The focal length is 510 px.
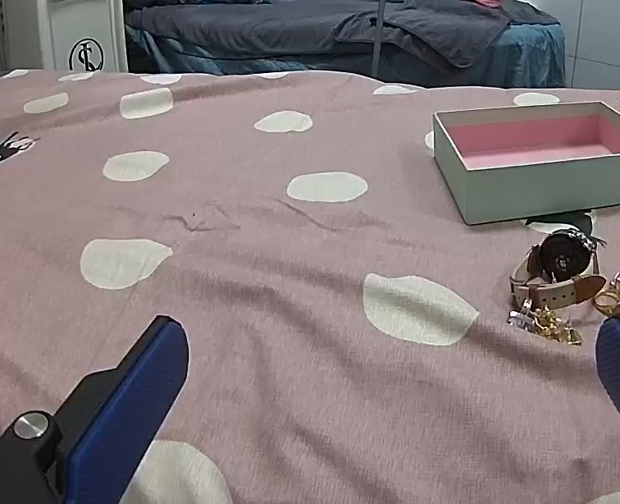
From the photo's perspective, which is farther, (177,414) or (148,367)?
(177,414)

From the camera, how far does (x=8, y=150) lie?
0.53m

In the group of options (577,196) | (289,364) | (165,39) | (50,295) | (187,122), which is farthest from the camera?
(165,39)

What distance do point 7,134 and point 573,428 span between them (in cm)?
68.3

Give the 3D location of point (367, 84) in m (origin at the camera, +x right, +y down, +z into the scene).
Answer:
(0.083, -0.245, 0.710)

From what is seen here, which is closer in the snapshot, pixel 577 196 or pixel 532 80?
pixel 577 196

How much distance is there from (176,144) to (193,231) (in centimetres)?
19.3

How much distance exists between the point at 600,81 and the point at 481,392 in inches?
61.68

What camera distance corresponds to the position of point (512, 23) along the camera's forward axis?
1.06m

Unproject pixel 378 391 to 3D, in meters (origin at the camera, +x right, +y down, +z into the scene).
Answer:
(0.032, 0.070, 0.245)

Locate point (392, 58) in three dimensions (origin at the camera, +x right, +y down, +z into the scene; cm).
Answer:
(18.3, -44.1, 108.3)

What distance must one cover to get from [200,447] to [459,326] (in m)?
0.15

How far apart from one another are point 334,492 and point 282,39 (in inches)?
51.12

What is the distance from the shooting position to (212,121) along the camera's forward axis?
0.59 m

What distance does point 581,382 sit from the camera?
0.22m

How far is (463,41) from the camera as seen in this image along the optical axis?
1007 mm

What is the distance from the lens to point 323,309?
289mm

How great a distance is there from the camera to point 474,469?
0.661 feet

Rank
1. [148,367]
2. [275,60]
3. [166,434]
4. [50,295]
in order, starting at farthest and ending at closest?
1. [275,60]
2. [50,295]
3. [166,434]
4. [148,367]

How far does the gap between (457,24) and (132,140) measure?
807 mm

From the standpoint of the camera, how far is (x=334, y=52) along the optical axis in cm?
119.3

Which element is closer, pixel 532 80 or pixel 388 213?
pixel 388 213

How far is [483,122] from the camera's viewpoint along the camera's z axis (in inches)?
19.30
